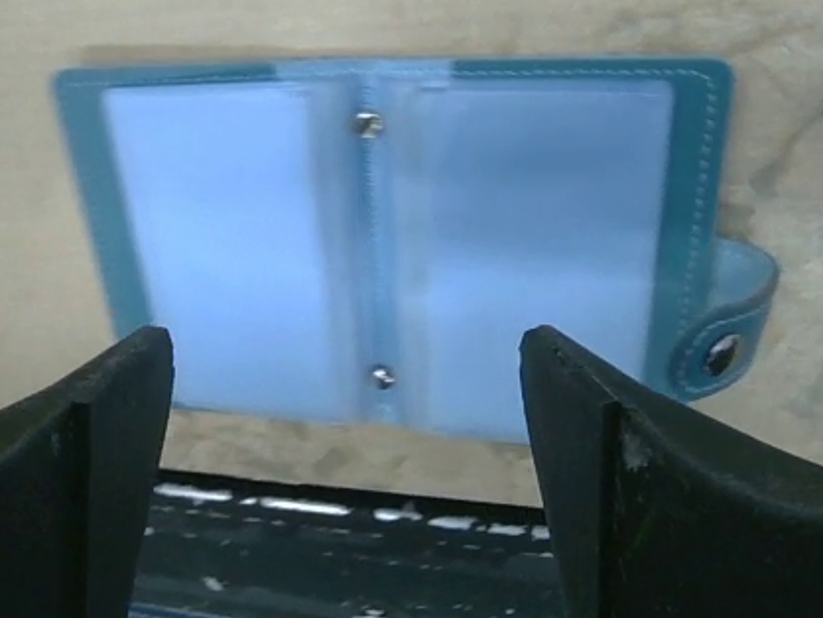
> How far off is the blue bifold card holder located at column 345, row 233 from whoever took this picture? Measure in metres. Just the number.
0.199
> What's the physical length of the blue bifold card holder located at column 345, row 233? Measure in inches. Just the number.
6.9
